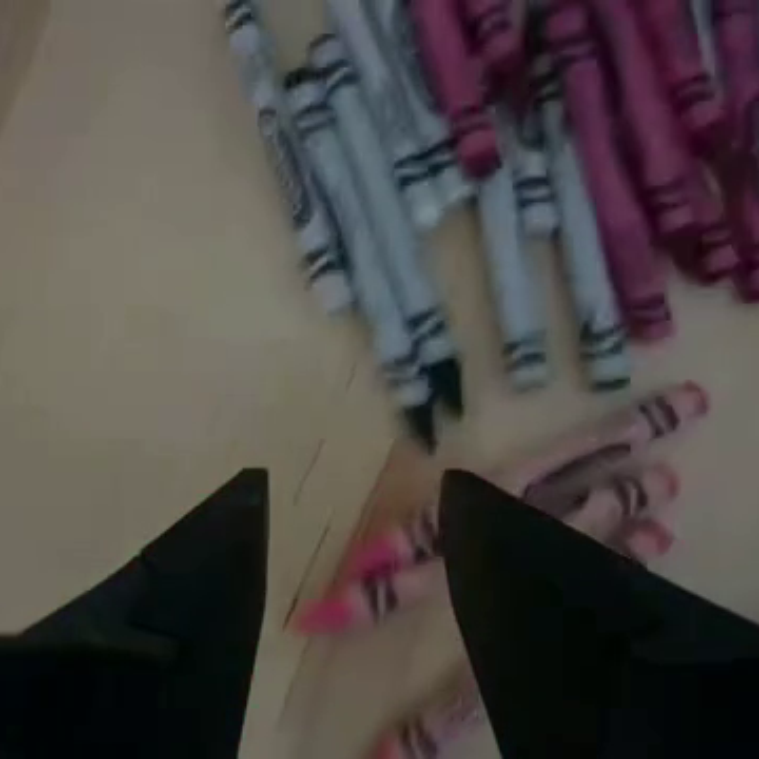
| hand lateral shift for the pink crayon @ (445, 53) | 2 centimetres right |
| the pink crayon @ (445, 53) forward offset from fingertips along the approach axis | 7 centimetres |
| fingertip distance (the silvery-grey crayon @ (323, 256)) | 6 centimetres |
| gap fingertips the grey crayon @ (315, 119) | 9 centimetres |
